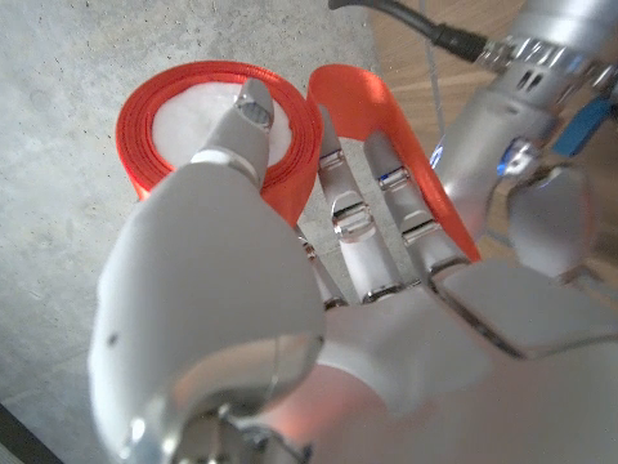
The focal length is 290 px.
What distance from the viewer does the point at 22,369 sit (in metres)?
0.86

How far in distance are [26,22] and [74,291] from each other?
653mm

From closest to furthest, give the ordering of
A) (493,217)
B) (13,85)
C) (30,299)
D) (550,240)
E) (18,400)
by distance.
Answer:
(550,240), (493,217), (13,85), (30,299), (18,400)

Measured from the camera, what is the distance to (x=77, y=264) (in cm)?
78.2

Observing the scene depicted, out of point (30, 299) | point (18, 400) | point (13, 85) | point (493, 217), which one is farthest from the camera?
point (18, 400)

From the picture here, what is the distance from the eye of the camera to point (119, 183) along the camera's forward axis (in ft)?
2.41

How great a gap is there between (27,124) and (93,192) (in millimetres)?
203

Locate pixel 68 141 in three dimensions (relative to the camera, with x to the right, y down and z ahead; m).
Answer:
(-0.623, -0.217, 0.676)

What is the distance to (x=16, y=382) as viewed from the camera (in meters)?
0.87

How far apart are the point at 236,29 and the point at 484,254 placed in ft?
2.35

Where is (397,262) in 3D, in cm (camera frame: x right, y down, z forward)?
(27.7, 9.1, 96.7)

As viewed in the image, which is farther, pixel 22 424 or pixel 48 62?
pixel 22 424

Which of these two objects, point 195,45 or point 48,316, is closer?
point 195,45

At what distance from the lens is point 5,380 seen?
86.0 cm

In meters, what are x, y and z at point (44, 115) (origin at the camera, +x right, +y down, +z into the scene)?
(-0.662, -0.268, 0.646)

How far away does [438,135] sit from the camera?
0.63m

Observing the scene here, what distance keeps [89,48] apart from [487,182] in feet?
2.77

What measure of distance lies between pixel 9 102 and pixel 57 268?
0.42m

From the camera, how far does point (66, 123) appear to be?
2.171ft

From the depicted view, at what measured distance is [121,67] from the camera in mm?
651

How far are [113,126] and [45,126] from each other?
0.17m

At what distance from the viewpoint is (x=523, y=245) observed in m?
0.20

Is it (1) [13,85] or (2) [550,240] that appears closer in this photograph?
(2) [550,240]
